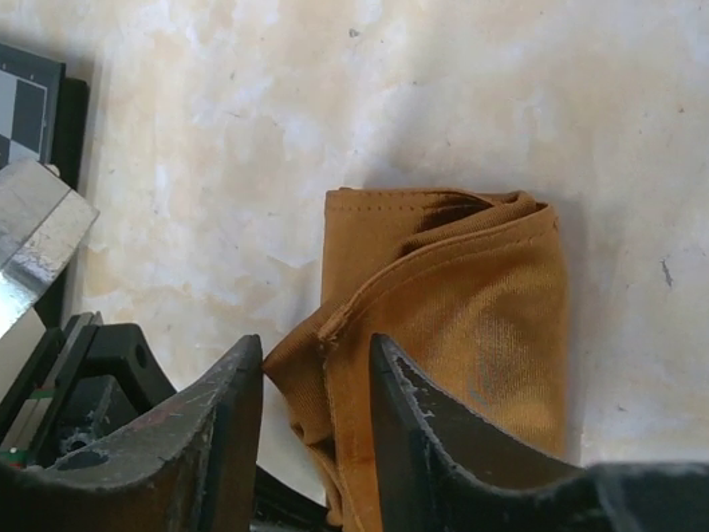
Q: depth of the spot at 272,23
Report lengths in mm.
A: 229 millimetres
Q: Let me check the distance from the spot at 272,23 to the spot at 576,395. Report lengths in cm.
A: 17.6 centimetres
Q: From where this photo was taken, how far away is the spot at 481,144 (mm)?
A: 182 millimetres
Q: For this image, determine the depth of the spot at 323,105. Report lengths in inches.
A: 8.5 inches
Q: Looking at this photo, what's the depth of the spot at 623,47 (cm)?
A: 15.7 centimetres
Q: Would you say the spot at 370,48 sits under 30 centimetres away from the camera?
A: Yes
